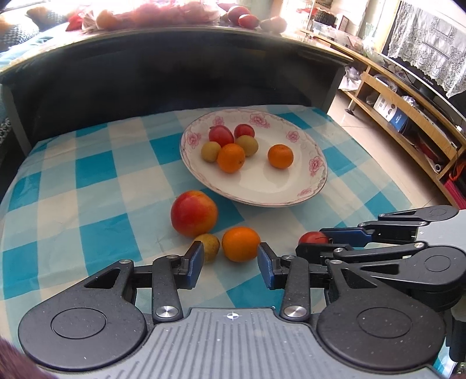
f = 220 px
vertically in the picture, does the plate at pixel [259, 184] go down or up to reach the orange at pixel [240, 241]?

down

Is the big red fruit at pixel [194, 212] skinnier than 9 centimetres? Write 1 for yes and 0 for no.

1

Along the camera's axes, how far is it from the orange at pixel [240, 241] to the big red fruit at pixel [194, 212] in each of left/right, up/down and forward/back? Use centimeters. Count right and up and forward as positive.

[-3.8, 2.4, 0.3]

